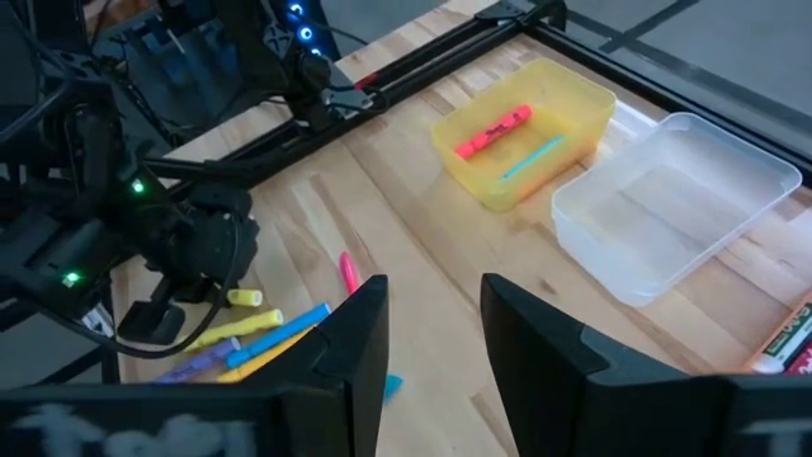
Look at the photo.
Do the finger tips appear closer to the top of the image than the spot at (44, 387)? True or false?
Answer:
true
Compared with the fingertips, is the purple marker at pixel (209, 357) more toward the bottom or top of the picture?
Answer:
bottom
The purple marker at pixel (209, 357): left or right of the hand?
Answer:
left
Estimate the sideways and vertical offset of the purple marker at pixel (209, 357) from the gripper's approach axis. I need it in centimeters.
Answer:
22.0 cm left, 23.4 cm down
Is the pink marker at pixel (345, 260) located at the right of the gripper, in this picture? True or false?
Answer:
false
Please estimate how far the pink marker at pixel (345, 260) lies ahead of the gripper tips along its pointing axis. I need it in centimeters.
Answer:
approx. 34.3 cm
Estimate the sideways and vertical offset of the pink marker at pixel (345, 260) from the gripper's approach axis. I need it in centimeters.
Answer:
7.8 cm left, 15.3 cm down
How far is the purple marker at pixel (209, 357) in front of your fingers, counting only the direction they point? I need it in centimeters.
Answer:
approx. 27.1 cm
